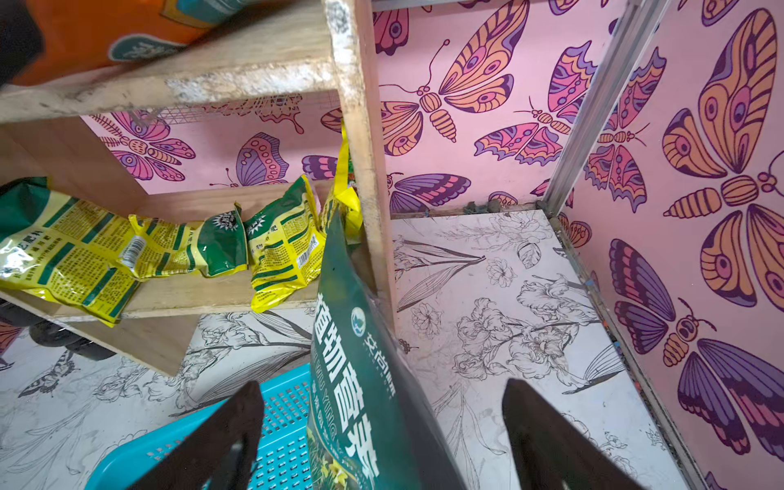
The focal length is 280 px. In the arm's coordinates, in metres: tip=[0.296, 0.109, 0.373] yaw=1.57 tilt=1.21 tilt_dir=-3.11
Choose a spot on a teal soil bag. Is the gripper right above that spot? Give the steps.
Teal soil bag: pixel (377, 444)
Going straight down, the gripper lands at: (399, 436)
Error right in the image ≈ -0.014 m
Error up in the image ≈ -0.001 m
Image right, in the arm's axes = (cos(yaw), sin(yaw)) = (cos(1.57), sin(1.57)) = (0.001, 1.000)
Image up, in the arm's axes = (-sin(yaw), cos(yaw)) = (-1.000, 0.001)
Move = error right · image right + error up · image up = -0.014 · (0.001, 1.000) + (-0.001) · (-1.000, 0.001) = (0.001, -0.014) m
Target = tip + move = (0.296, 0.109) + (0.001, -0.014) = (0.297, 0.095) m
Distance to move = √(0.001² + (-0.014)²) = 0.014 m
Lined up (within 0.02 m)? 0.014 < 0.02, so yes
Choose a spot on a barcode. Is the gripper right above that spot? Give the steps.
Barcode: pixel (303, 257)
Going straight down, the gripper lands at: (399, 436)
Error right in the image ≈ -0.101 m
Error up in the image ≈ 0.159 m
Image right, in the arm's axes = (cos(yaw), sin(yaw)) = (cos(1.57), sin(1.57)) = (0.001, 1.000)
Image up, in the arm's axes = (-sin(yaw), cos(yaw)) = (-1.000, 0.001)
Move = error right · image right + error up · image up = -0.101 · (0.001, 1.000) + 0.159 · (-1.000, 0.001) = (-0.159, -0.101) m
Target = tip + move = (0.296, 0.109) + (-0.159, -0.101) = (0.137, 0.008) m
Distance to move = √((-0.159)² + (-0.101)²) = 0.188 m
Lined up (within 0.02 m)? 0.188 ≥ 0.02, so no
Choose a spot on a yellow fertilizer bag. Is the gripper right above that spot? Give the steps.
Yellow fertilizer bag: pixel (284, 233)
Going straight down, the gripper lands at: (399, 436)
Error right in the image ≈ -0.131 m
Error up in the image ≈ 0.194 m
Image right, in the arm's axes = (cos(yaw), sin(yaw)) = (cos(1.57), sin(1.57)) = (0.001, 1.000)
Image up, in the arm's axes = (-sin(yaw), cos(yaw)) = (-1.000, 0.001)
Move = error right · image right + error up · image up = -0.131 · (0.001, 1.000) + 0.194 · (-1.000, 0.001) = (-0.194, -0.131) m
Target = tip + move = (0.296, 0.109) + (-0.194, -0.131) = (0.102, -0.022) m
Distance to move = √((-0.194)² + (-0.131)²) = 0.234 m
Lined up (within 0.02 m)? 0.234 ≥ 0.02, so no
